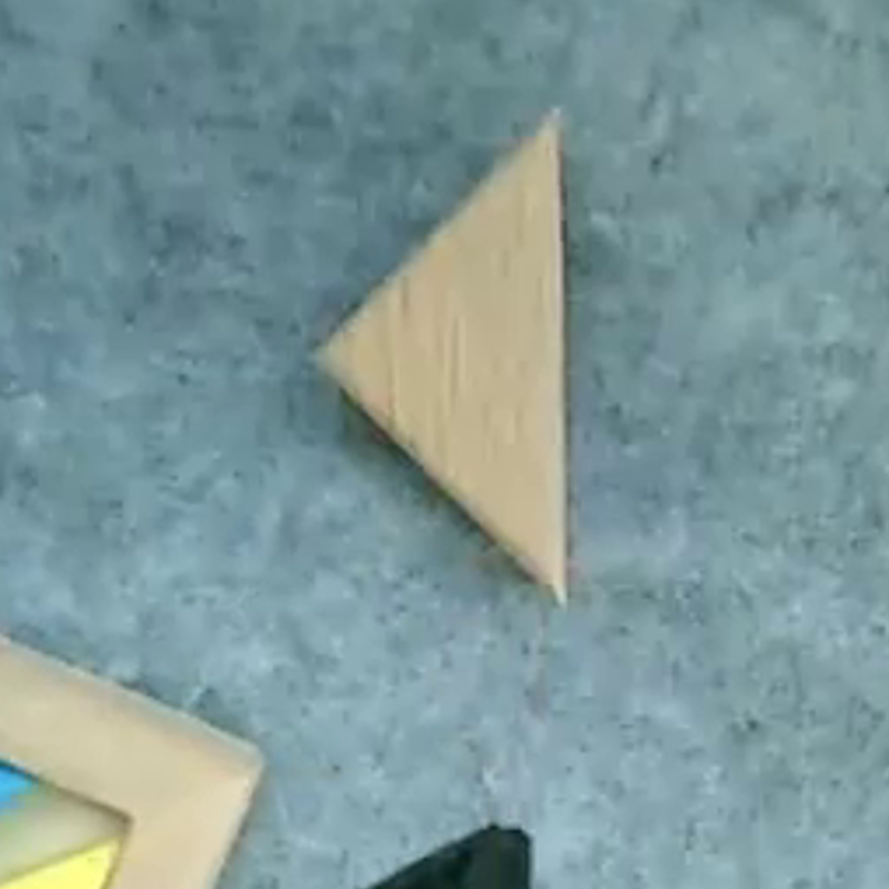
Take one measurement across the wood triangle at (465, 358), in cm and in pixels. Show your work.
Actual span ≈ 2.4 cm
Edges: (320, 361), (565, 356)
Span in pixels = √((565 − 320)² + (361 − 356)²) = 245 px
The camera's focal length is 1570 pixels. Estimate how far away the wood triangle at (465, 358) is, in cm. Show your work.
Distance = focal length × actual span / span in pixels = 1570 × 2.4 / 245 = 15.4 cm
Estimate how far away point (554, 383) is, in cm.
15.7
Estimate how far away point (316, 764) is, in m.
0.168
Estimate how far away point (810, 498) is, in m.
0.168
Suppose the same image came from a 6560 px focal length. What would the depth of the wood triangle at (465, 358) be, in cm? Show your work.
Distance = focal length × actual span / span in pixels = 6560 × 2.4 / 245 = 64.3 cm
